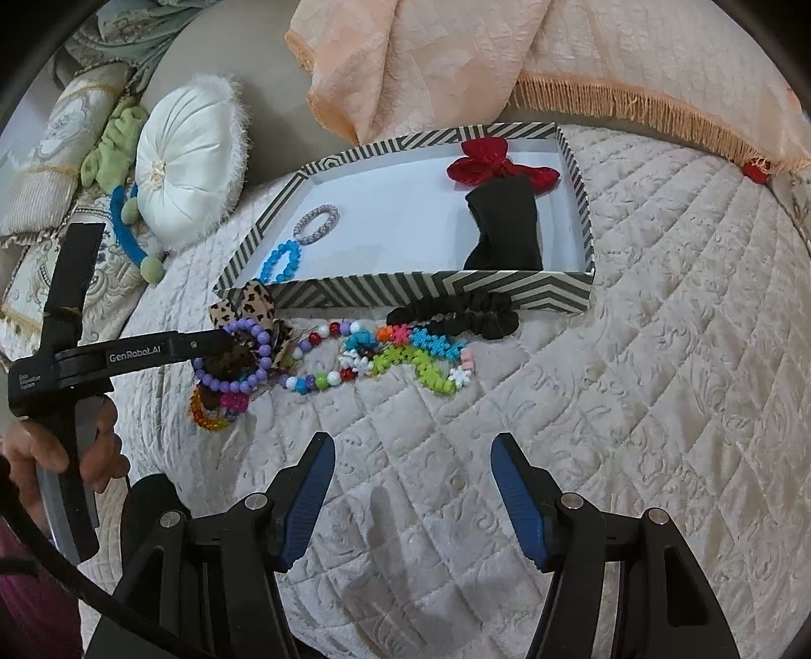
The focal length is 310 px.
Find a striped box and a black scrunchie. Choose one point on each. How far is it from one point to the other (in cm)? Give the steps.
Striped box: at (406, 294), depth: about 19.7 cm
Black scrunchie: at (456, 312), depth: about 18.0 cm
Offset in the image plane: about 3.3 cm
Depth offset = 19.7 - 18.0 = 1.7 cm
Straight-line distance = sqrt(offset in the image plane^2 + depth offset^2) = sqrt(3.3^2 + 1.7^2) = 3.7 cm
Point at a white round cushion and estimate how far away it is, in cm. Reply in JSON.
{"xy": [188, 162], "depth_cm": 36.7}
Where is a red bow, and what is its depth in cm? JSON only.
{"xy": [502, 165], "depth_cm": 23.4}
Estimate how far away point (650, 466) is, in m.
0.115
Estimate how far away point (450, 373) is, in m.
0.173
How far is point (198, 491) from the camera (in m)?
0.202
